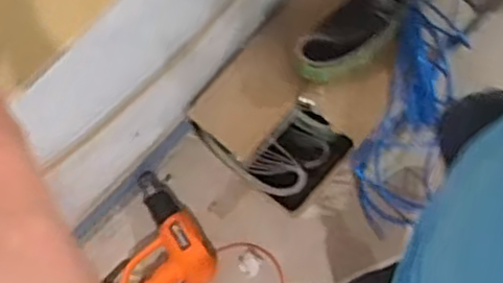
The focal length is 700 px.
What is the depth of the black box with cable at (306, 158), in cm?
146.0
